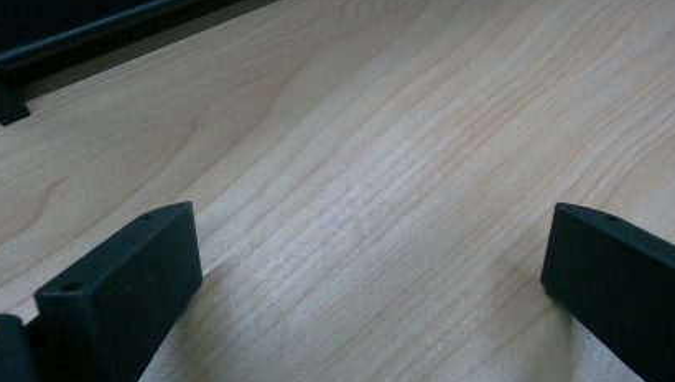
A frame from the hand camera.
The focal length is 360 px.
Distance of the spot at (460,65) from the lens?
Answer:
7.2 inches
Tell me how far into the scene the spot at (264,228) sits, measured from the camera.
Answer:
4.9 inches
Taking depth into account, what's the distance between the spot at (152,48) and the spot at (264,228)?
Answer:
5.3 inches
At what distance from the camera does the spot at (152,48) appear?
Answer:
7.6 inches
